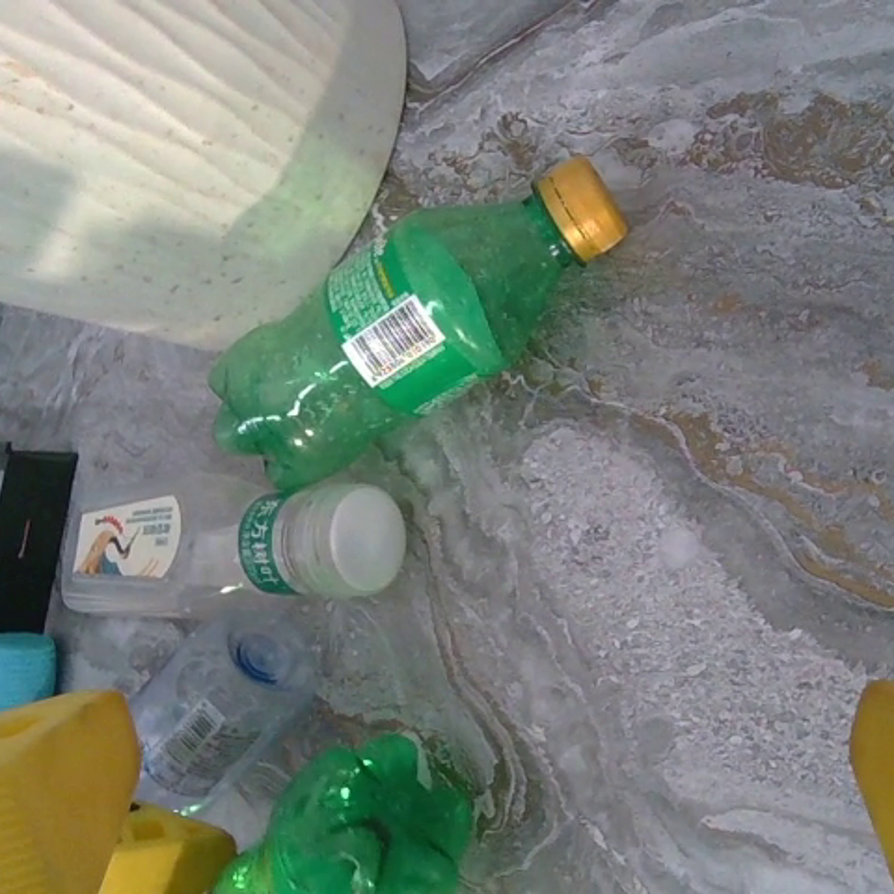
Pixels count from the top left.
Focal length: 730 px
1. displacement to the green bottle at pixel column 434, row 308, fingertip origin, gripper axes
Left: 0.017 m; up: 0.015 m; forward: 0.152 m.
2. Need the left-right offset of the white-capped bottle at pixel column 157, row 548 wrt the fingertips.
Left: 0.128 m.
3. Compute the depth of the white-capped bottle at pixel column 157, row 548 in camera coordinates.
0.278 m.
